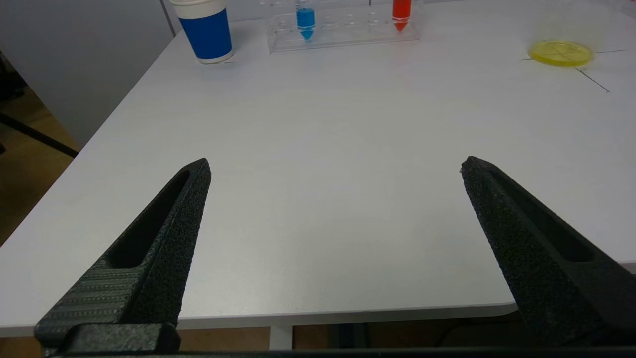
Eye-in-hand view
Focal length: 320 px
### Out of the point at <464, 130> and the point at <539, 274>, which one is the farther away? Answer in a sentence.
I'd go with the point at <464, 130>.

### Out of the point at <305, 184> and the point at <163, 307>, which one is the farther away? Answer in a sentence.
I'd go with the point at <305, 184>.

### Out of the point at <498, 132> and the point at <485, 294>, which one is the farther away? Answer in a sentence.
I'd go with the point at <498, 132>.

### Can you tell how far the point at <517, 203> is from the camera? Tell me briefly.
Roughly 0.096 m.

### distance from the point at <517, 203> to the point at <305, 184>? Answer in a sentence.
It comes to 0.214 m.

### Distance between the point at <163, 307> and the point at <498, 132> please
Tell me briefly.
roughly 0.344 m

